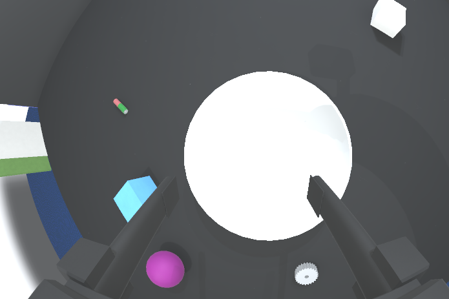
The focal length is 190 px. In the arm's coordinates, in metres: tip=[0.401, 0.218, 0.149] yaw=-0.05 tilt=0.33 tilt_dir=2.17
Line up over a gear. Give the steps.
Gear: pixel (306, 273)
Where the gripper would land: (260, 169)
Error right in the image ≈ 0.077 m
Error up in the image ≈ -0.155 m
Image right, in the arm's axes = (cos(yaw), sin(yaw)) = (cos(-0.05), sin(-0.05)) = (0.999, -0.050)
Image up, in the arm's axes = (-sin(yaw), cos(yaw)) = (0.050, 0.999)
Move = error right × image right + error up × image up = 0.077 × (0.999, -0.050) + (-0.155) × (0.050, 0.999) = (0.069, -0.159) m
Goal = tip + move = (0.401, 0.218) + (0.069, -0.159) = (0.470, 0.059) m
Length of the move = √(0.069² + (-0.159)²) = 0.173 m
Lined up before moving (within 0.02 m)? 0.173 ≥ 0.02, so no
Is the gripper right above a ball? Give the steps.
Ball: pixel (165, 268)
Where the gripper would land: (260, 169)
Error right in the image ≈ -0.133 m
Error up in the image ≈ -0.154 m
Image right, in the arm's axes = (cos(yaw), sin(yaw)) = (cos(-0.05), sin(-0.05)) = (0.999, -0.050)
Image up, in the arm's axes = (-sin(yaw), cos(yaw)) = (0.050, 0.999)
Move = error right × image right + error up × image up = -0.133 × (0.999, -0.050) + (-0.154) × (0.050, 0.999) = (-0.141, -0.147) m
Goal = tip + move = (0.401, 0.218) + (-0.141, -0.147) = (0.260, 0.071) m
Length of the move = √((-0.141)² + (-0.147)²) = 0.204 m
Lined up (within 0.02 m)? 0.204 ≥ 0.02, so no
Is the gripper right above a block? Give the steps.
Block: pixel (134, 196)
Where the gripper would land: (260, 169)
Error right in the image ≈ -0.174 m
Error up in the image ≈ -0.039 m
Image right, in the arm's axes = (cos(yaw), sin(yaw)) = (cos(-0.05), sin(-0.05)) = (0.999, -0.050)
Image up, in the arm's axes = (-sin(yaw), cos(yaw)) = (0.050, 0.999)
Move = error right × image right + error up × image up = -0.174 × (0.999, -0.050) + (-0.039) × (0.050, 0.999) = (-0.176, -0.030) m
Goal = tip + move = (0.401, 0.218) + (-0.176, -0.030) = (0.225, 0.188) m
Length of the move = √((-0.176)² + (-0.030)²) = 0.179 m
Lined up (within 0.02 m)? 0.179 ≥ 0.02, so no
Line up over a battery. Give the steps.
Battery: pixel (120, 106)
Where the gripper would land: (260, 169)
Error right in the image ≈ -0.251 m
Error up in the image ≈ 0.109 m
Image right, in the arm's axes = (cos(yaw), sin(yaw)) = (cos(-0.05), sin(-0.05)) = (0.999, -0.050)
Image up, in the arm's axes = (-sin(yaw), cos(yaw)) = (0.050, 0.999)
Move = error right × image right + error up × image up = -0.251 × (0.999, -0.050) + 0.109 × (0.050, 0.999) = (-0.245, 0.121) m
Goal = tip + move = (0.401, 0.218) + (-0.245, 0.121) = (0.156, 0.339) m
Length of the move = √((-0.245)² + 0.121²) = 0.273 m
Lined up before moving (within 0.02 m)? 0.273 ≥ 0.02, so no
